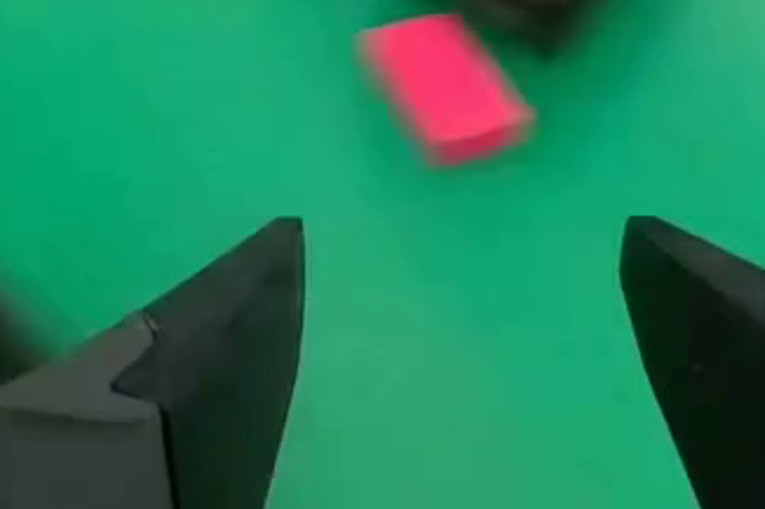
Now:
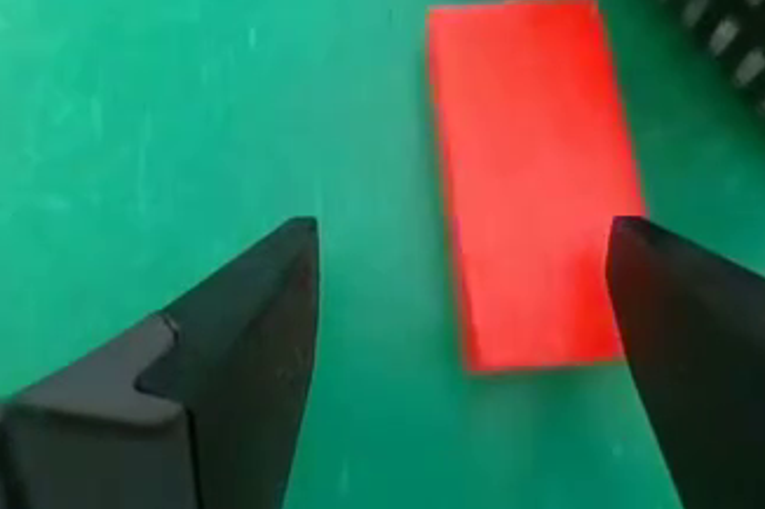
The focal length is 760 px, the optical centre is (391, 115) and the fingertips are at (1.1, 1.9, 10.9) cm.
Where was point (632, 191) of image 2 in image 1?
[496, 74]
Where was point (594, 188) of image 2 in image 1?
[476, 77]
